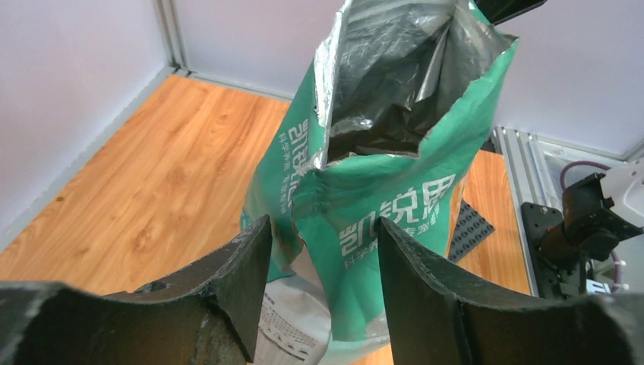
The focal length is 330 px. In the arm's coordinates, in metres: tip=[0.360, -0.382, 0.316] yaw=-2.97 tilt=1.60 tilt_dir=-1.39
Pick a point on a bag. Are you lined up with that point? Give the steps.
Bag: pixel (323, 169)
Going straight down, the gripper lands at: (324, 224)
Offset right in the image ~ -0.004 m
Offset up in the image ~ -0.010 m (as if seen from straight overhead; perspective puts the point's pixel above the landing spot)
Image right, in the arm's axes = (cos(yaw), sin(yaw)) = (cos(-2.97), sin(-2.97)) = (-0.985, -0.171)
Image up, in the arm's axes = (-sin(yaw), cos(yaw)) = (0.171, -0.985)
Move = offset right * image right + offset up * image up = -0.004 * (-0.985, -0.171) + (-0.010) * (0.171, -0.985) = (0.002, 0.011) m
Target = tip + move = (0.360, -0.382) + (0.002, 0.011) = (0.362, -0.371) m
Distance to move = sqrt(0.002**2 + 0.011**2) = 0.011 m
Lined up (within 0.02 m)? 0.011 < 0.02, so yes
